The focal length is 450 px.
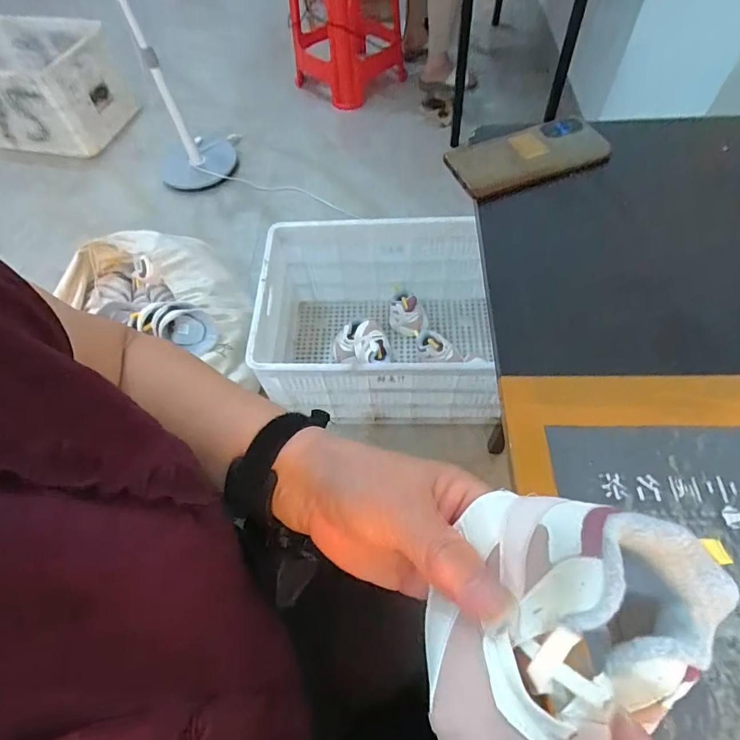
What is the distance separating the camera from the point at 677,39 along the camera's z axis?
1.157 meters

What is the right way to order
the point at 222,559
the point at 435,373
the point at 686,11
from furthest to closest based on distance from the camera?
the point at 686,11
the point at 435,373
the point at 222,559

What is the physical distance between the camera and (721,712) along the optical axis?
23.7 centimetres

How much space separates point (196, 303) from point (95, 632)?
0.989m

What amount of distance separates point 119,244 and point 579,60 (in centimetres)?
156.1

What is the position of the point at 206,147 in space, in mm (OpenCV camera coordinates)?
(-634, -867, 1740)

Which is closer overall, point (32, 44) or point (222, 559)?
point (222, 559)

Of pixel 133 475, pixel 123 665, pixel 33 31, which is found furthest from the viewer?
pixel 33 31

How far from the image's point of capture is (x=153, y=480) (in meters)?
0.213

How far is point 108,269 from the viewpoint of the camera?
122.0 centimetres

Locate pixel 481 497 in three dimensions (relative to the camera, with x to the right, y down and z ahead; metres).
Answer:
(0.054, 0.062, 0.217)

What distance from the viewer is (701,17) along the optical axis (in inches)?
43.89

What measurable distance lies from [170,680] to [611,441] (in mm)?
299

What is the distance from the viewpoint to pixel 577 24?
1583mm

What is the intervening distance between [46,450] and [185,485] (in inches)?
2.67

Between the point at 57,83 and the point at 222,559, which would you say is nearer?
the point at 222,559

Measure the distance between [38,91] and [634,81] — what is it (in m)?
2.005

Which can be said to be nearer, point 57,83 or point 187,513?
point 187,513

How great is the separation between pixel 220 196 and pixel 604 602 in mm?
1743

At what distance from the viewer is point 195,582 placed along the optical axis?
0.206 metres

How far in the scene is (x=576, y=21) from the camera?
1.591 meters

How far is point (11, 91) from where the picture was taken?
1677mm

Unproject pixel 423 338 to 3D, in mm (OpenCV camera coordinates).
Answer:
(142, -83, 1193)
